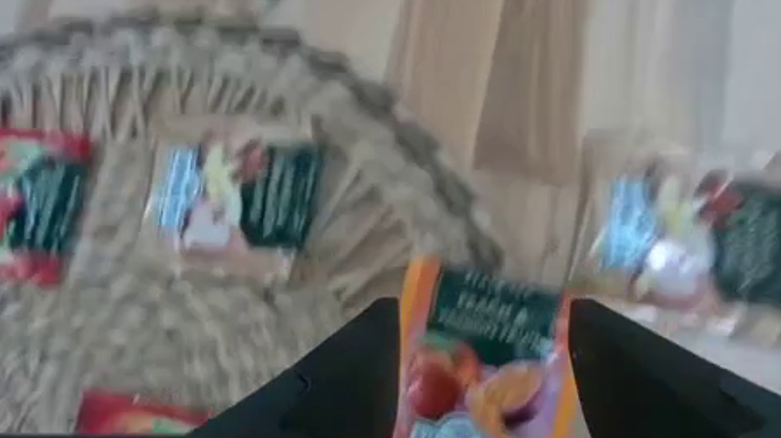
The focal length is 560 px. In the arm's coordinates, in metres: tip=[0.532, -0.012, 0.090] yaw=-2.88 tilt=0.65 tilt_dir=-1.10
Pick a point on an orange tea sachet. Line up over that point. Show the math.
Orange tea sachet: at (477, 386)
Spot straight below the gripper: (502, 343)
Gap right in the picture ≈ -0.010 m
Gap up in the picture ≈ -0.014 m
Picture right, in the arm's axes = (cos(yaw), sin(yaw)) = (cos(-2.88), sin(-2.88)) = (-0.966, -0.259)
Picture up, in the arm's axes = (-sin(yaw), cos(yaw)) = (0.259, -0.966)
Move = gap right × picture right + gap up × picture up = -0.010 × (-0.966, -0.259) + (-0.014) × (0.259, -0.966) = (0.006, 0.016) m
New position = tip + move = (0.532, -0.012) + (0.006, 0.016) = (0.538, 0.004) m
Distance to move = √(0.006² + 0.016²) = 0.017 m
Lined up before the move (within 0.02 m)? 0.017 < 0.02, so yes
